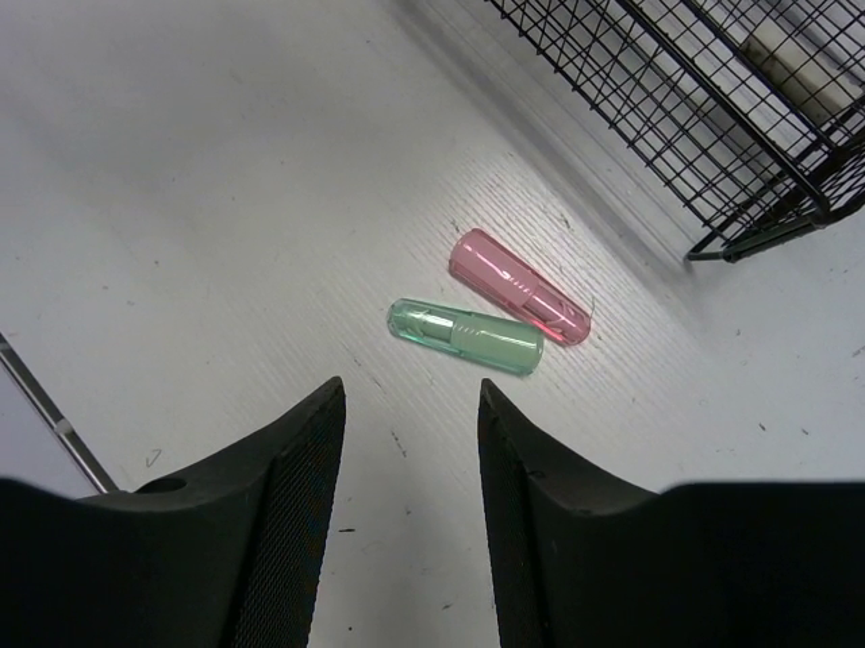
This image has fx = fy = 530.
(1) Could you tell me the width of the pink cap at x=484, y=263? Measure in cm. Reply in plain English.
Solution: To fit around the pink cap at x=484, y=263, the fingers should spread 2.4 cm.
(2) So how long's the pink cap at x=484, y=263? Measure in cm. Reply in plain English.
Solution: In the real world, the longest dimension of the pink cap at x=484, y=263 is about 8.4 cm.
